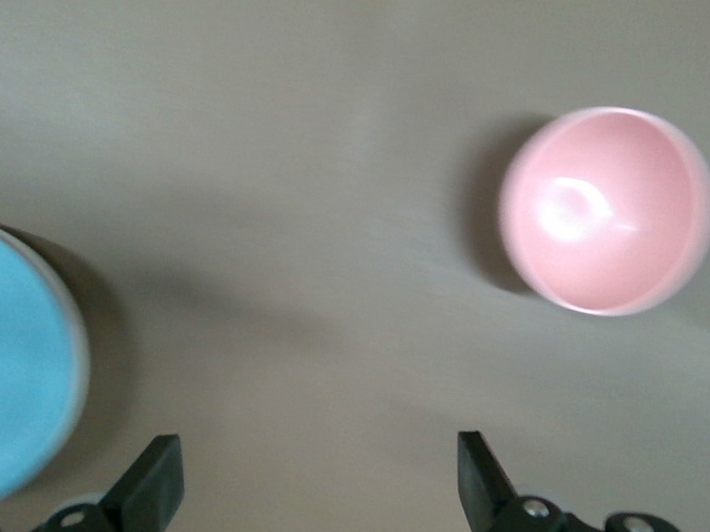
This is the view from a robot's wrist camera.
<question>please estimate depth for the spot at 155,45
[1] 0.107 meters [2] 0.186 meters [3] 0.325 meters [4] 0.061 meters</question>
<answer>[3]</answer>
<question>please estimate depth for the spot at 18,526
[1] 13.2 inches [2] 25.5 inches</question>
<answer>[1]</answer>
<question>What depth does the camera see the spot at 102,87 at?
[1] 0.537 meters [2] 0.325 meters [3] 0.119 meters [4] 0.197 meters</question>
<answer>[2]</answer>
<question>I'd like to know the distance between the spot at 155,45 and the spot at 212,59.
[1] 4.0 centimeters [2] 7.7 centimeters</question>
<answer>[1]</answer>
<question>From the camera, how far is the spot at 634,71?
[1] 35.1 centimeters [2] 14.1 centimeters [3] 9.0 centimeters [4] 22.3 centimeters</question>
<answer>[1]</answer>
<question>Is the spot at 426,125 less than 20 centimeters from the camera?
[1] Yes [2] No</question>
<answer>[2]</answer>
